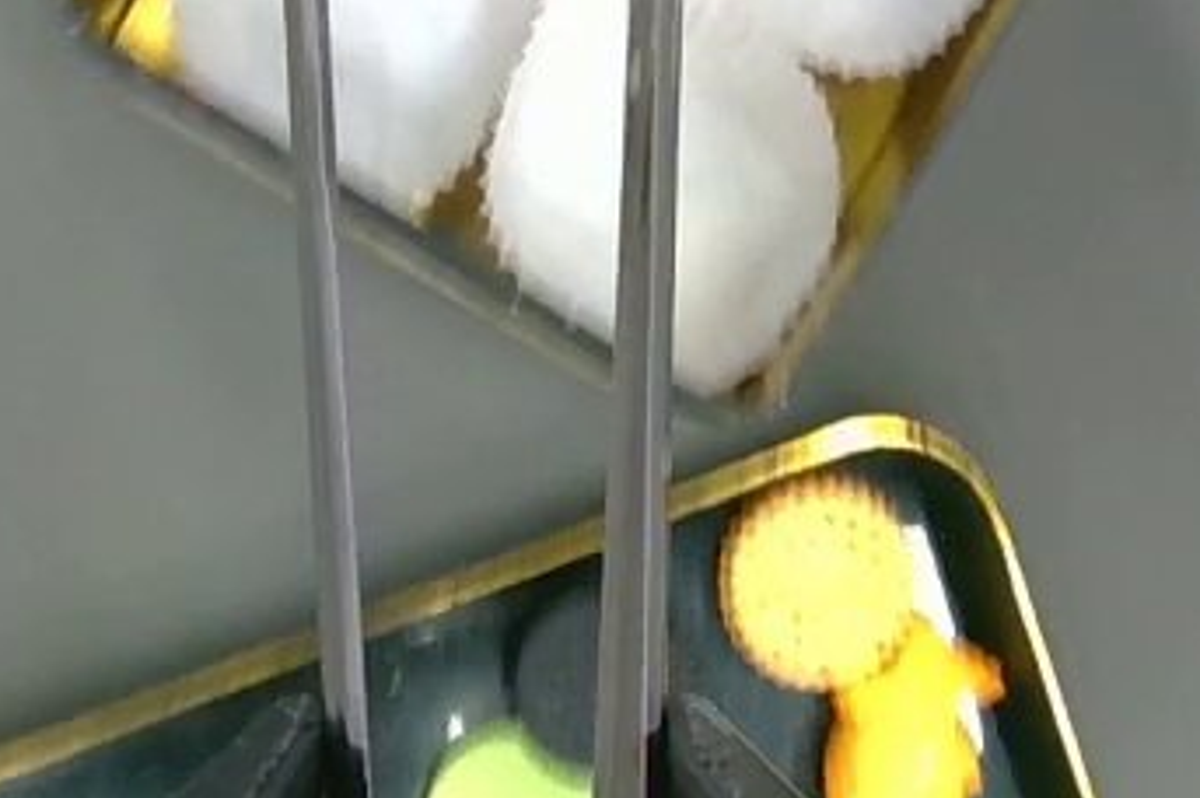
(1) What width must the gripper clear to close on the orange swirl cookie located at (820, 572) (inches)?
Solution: The breadth of the orange swirl cookie located at (820, 572) is about 1.8 inches.
